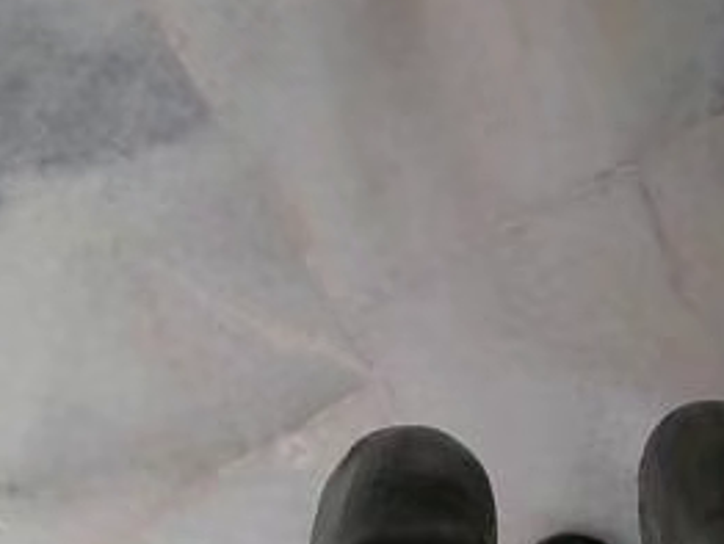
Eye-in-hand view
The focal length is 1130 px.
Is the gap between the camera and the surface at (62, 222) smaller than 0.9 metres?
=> yep
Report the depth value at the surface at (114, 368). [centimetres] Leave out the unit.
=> 68.9
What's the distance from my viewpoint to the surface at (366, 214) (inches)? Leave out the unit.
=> 26.9
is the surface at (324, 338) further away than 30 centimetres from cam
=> yep
